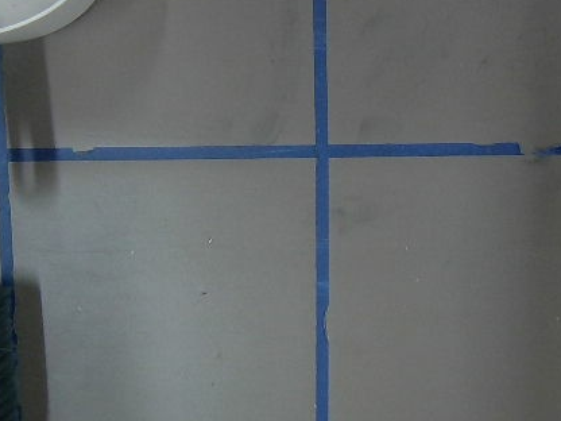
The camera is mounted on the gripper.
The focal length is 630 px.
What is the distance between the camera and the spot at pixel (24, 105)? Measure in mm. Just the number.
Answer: 485
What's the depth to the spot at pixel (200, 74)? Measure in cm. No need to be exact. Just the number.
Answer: 48
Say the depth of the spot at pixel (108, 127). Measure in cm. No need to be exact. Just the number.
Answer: 48
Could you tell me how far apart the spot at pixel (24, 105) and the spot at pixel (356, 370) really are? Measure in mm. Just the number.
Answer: 327
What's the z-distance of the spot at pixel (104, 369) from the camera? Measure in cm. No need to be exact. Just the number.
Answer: 50
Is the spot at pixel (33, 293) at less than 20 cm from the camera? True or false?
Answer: false
